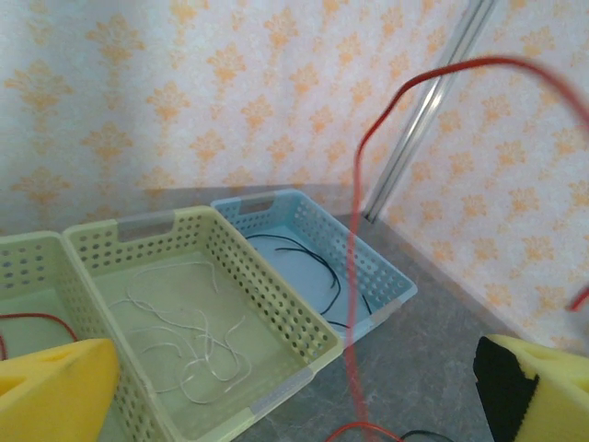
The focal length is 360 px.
In the approach direction, what's the distance between the fingertips and the green basket at (41, 281) (centimetres)? Answer in JSON.

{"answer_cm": 27.8}

How should I move, left or right, to get my gripper in line with the green basket at (41, 281)? Answer in JSON.

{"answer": "left"}

